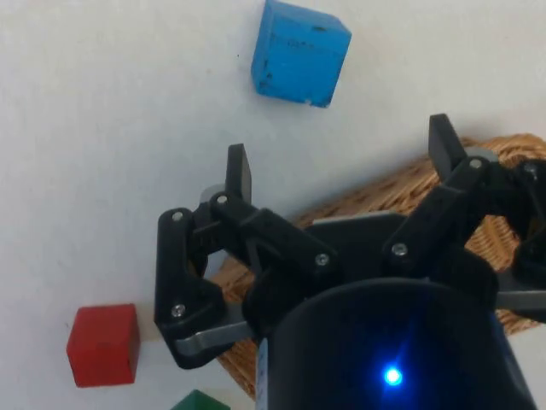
camera-to-point at <54, 324> distance ... 18.7 inches.
direct distance the point at <146, 116>–the point at <516, 139> ... 10.1 inches.
range the point at <350, 64> to the point at <26, 193> ... 10.4 inches.
the point at <350, 64> range from camera ... 14.9 inches.
the point at <89, 338> ↔ the point at <60, 200> distance ... 4.6 inches.
depth of the point at <146, 116> ... 15.0 inches.
depth difference (the point at <60, 200> farther than the point at <516, 139>) ... 2.5 inches.
lens-to-point at <89, 338> distance ... 17.1 inches.
